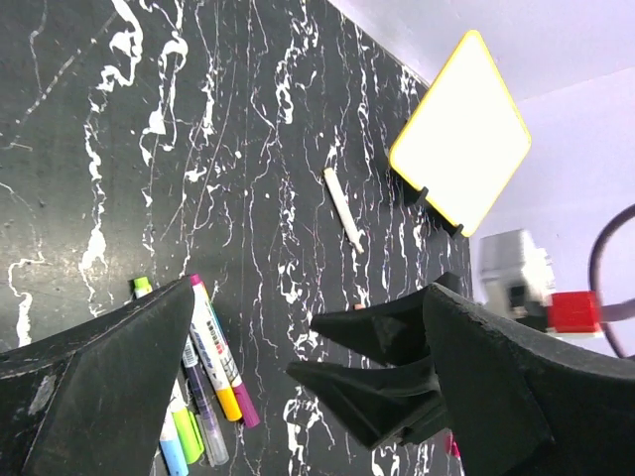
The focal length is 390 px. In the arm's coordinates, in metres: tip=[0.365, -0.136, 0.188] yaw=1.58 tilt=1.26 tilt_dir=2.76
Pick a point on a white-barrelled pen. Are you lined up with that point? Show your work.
White-barrelled pen: pixel (333, 185)
Spot straight below the gripper: (109, 301)
Offset right in the picture ≈ 0.230 m
Offset up in the picture ≈ 0.142 m
Picture right, in the arm's axes = (cos(yaw), sin(yaw)) = (cos(1.58), sin(1.58)) = (-0.009, 1.000)
Picture up, in the arm's axes = (-sin(yaw), cos(yaw)) = (-1.000, -0.009)
Move = offset right * picture right + offset up * picture up = 0.230 * (-0.009, 1.000) + 0.142 * (-1.000, -0.009) = (-0.144, 0.229) m
Target = tip + move = (0.365, -0.136) + (-0.144, 0.229) = (0.221, 0.093) m
Distance to move = sqrt((-0.144)^2 + 0.229^2) = 0.271 m
Lined up (within 0.02 m)? 0.271 >= 0.02, so no
